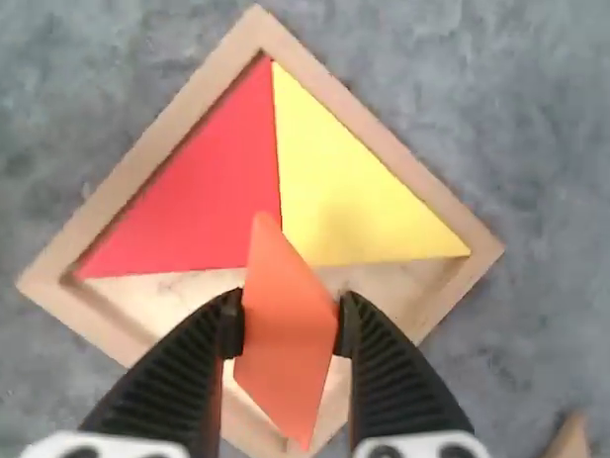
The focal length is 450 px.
The spot at (x=479, y=177): less than 0.37 meters from camera? (yes/no) Yes
Distance of the spot at (x=50, y=249) from the lens? 0.153 meters
The spot at (x=481, y=307) vs the spot at (x=281, y=250): is the first one nearer the camera? (yes/no) No
